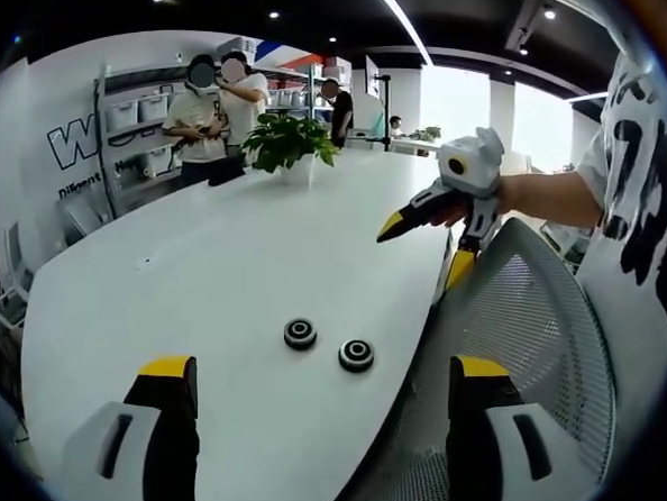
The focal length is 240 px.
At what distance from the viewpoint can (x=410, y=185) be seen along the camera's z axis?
0.936 m

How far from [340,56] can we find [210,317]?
5395 mm

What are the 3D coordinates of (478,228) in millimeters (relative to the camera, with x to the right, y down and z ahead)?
(173, -26, 245)

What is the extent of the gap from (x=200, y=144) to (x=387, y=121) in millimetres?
1552

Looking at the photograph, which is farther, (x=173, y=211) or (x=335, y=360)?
(x=173, y=211)

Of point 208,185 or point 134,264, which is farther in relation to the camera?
point 208,185

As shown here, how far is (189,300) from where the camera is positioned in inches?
14.15

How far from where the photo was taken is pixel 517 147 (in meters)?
3.418

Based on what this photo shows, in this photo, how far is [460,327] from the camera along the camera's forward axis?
0.263 m

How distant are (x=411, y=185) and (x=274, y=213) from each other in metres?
0.585

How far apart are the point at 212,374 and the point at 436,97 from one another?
544.7 centimetres

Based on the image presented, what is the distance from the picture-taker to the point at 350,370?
25.8cm

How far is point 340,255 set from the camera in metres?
0.484

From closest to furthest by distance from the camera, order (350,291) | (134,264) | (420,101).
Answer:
(350,291), (134,264), (420,101)

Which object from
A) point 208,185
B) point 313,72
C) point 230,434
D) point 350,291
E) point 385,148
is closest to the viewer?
point 230,434

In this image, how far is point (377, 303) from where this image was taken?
0.363 m

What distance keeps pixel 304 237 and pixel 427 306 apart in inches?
12.37

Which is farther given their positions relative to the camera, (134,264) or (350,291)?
(134,264)

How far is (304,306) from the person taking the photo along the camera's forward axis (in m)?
0.360

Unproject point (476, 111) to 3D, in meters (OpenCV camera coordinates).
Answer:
(2.902, -2.832, 3.586)

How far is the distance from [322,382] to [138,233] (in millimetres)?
772

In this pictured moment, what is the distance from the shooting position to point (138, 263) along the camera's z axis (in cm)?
45.4

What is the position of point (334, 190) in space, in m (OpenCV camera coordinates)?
(0.002, -0.221, 0.857)
